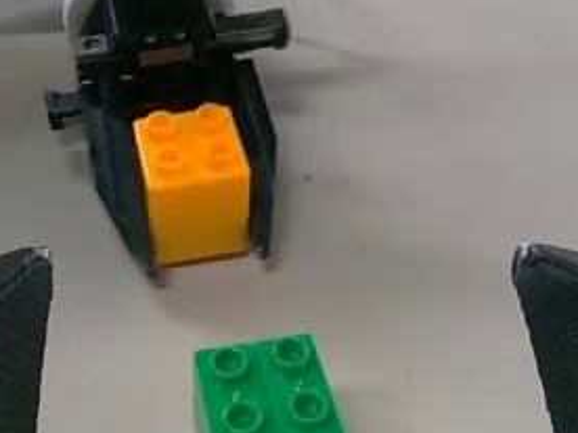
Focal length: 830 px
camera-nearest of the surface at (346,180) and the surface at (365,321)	surface at (365,321)
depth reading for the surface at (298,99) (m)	0.336
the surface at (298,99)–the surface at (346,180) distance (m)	0.050
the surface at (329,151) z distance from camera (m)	0.315
